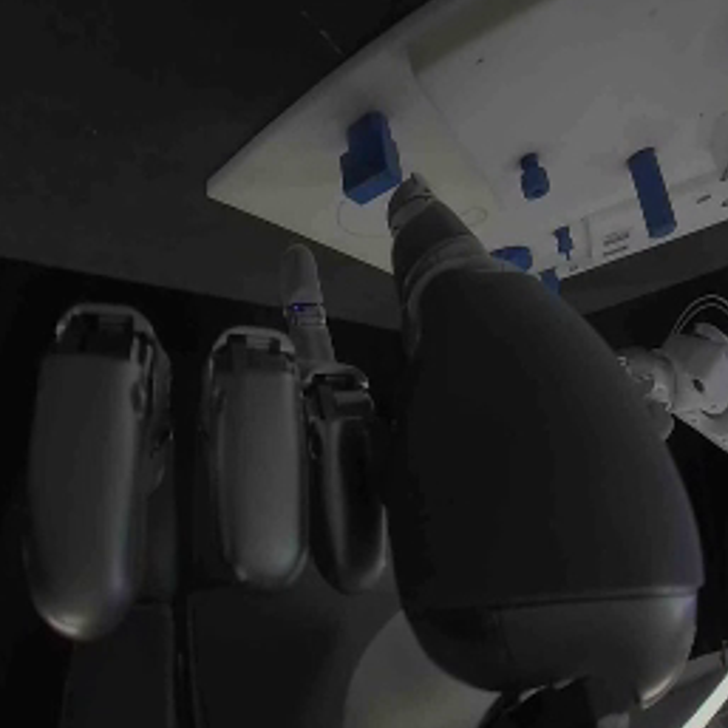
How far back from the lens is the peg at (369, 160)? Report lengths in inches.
5.4

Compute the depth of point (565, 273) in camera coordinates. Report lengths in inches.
15.6

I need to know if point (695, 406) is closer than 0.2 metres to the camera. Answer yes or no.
No.

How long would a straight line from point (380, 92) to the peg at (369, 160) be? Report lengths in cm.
2.2

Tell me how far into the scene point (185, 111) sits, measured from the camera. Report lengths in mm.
131

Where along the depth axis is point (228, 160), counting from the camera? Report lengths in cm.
16.2

